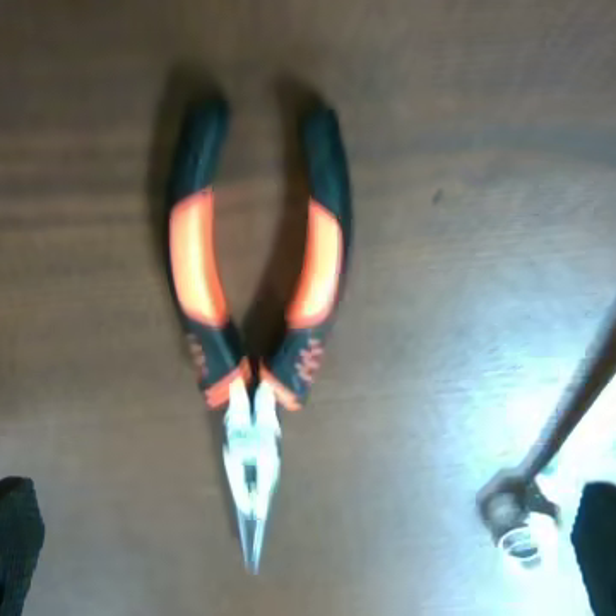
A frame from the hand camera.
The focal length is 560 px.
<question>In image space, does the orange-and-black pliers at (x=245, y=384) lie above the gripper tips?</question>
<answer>yes</answer>
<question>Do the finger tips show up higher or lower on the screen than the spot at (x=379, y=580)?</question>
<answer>higher</answer>
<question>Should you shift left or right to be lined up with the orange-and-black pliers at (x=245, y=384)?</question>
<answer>left</answer>
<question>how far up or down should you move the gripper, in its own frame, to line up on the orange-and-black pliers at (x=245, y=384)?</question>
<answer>down: 0.026 m</answer>
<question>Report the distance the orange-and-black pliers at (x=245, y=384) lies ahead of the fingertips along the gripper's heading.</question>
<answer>approximately 0.081 m</answer>
